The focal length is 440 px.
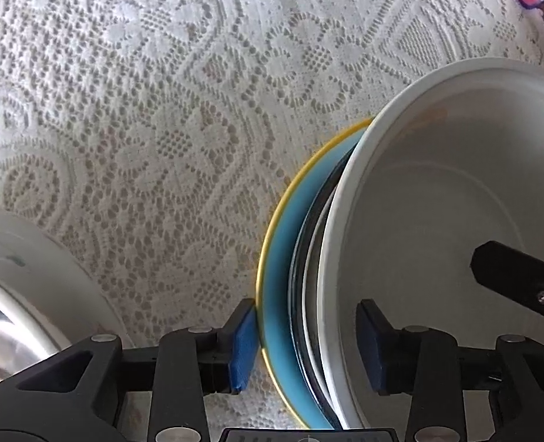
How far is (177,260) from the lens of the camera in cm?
22.1

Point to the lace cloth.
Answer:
[165, 40]

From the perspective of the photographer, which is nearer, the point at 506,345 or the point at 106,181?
the point at 506,345

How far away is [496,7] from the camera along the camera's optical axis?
0.823ft

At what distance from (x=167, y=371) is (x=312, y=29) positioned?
0.215 meters

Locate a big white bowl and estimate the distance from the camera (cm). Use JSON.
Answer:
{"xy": [494, 169], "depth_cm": 15.3}

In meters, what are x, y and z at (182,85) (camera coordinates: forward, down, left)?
(0.229, -0.073, 0.050)

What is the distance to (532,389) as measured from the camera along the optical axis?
0.066 m

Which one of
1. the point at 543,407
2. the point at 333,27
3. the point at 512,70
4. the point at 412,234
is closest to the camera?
the point at 543,407

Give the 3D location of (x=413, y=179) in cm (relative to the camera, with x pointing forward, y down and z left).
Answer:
(14.9, -1.5, -5.0)

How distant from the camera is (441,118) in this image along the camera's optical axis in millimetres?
131

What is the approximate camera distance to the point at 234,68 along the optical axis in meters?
0.233

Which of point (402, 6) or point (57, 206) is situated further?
point (402, 6)

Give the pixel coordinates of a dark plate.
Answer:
(301, 262)

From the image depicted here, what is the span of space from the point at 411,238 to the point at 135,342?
14.7cm

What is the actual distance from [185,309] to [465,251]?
13.7cm

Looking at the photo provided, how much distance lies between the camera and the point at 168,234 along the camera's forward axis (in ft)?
0.727

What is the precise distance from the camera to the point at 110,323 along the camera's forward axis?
17.7 cm

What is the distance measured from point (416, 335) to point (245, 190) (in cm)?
14.1

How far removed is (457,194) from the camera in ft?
0.520
